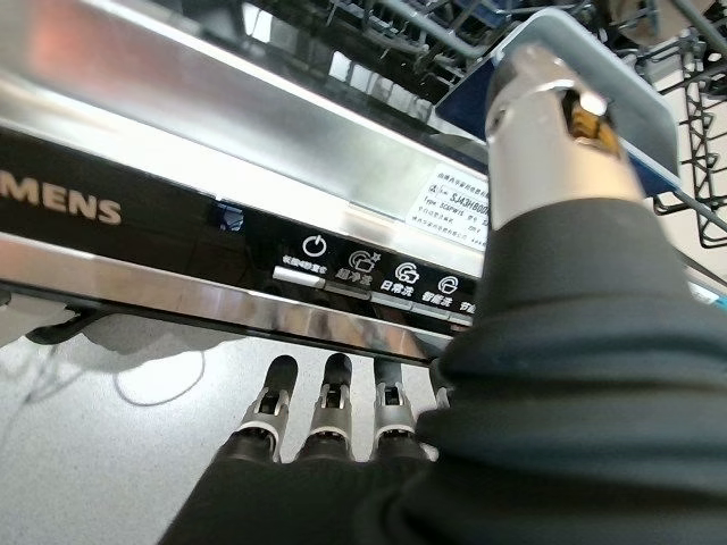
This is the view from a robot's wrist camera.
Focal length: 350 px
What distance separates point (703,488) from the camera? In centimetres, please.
Close to 3.8 centimetres.

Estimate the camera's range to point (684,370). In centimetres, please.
The depth is 4.3 centimetres.

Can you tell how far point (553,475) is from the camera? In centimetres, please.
The depth is 4.3 centimetres.

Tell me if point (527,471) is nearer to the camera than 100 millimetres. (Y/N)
Y

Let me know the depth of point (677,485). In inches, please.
I'd say 1.5 inches.

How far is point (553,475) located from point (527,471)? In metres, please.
About 0.003 metres.

